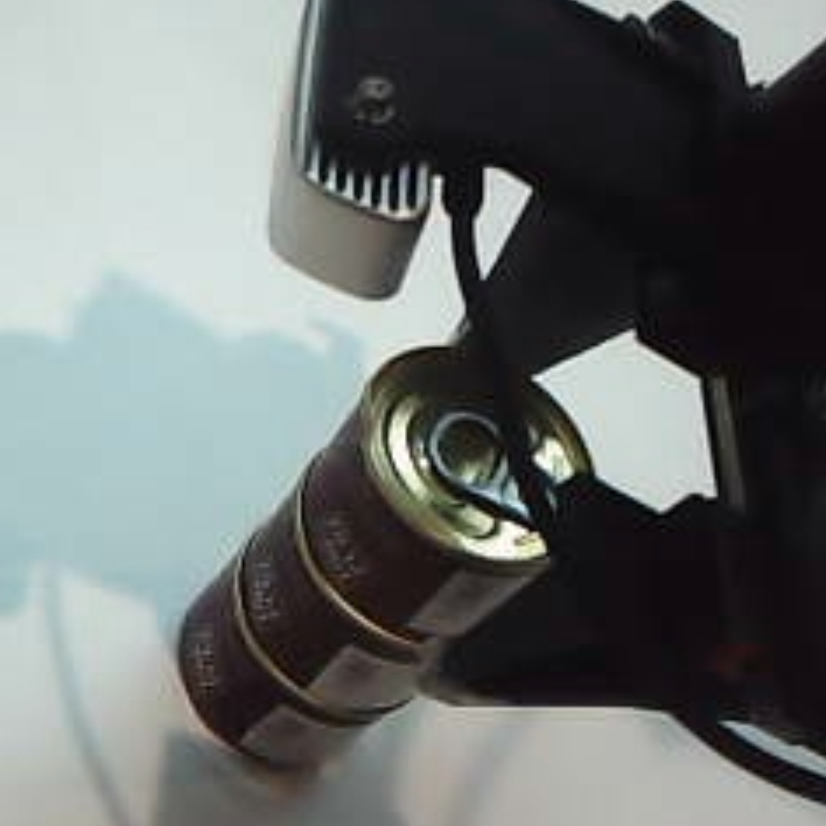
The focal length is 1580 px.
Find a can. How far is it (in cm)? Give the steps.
Location: (246, 701)
Edge pixels: (192, 606), (325, 759)
Size in pixels = √((325 - 192)² + (759 - 606)²) = 203 px
True size ≈ 4.8 cm
Distance = focal length · true size / size in pixels = 1580 · 4.8 / 203 = 37.4 cm
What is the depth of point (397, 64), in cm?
25.8
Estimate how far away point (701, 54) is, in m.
0.299
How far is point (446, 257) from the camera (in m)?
0.527
